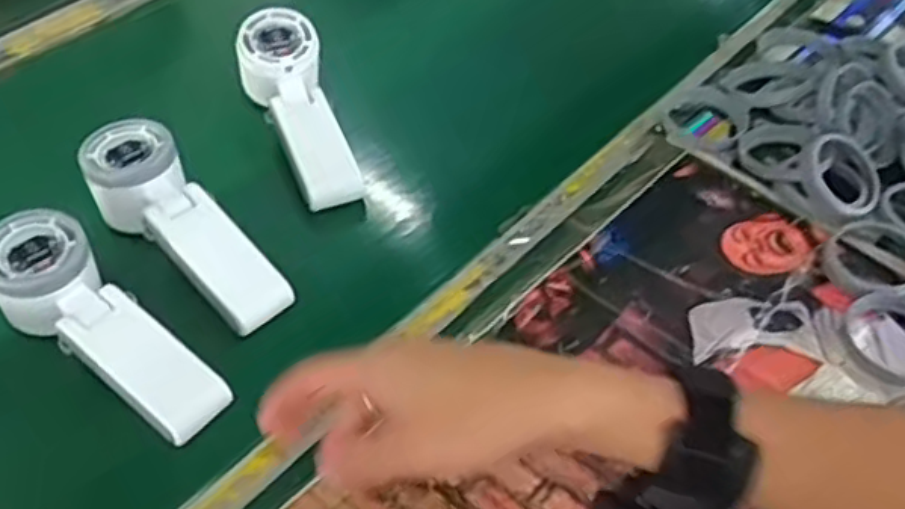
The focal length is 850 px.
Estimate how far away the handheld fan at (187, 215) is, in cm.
53.0
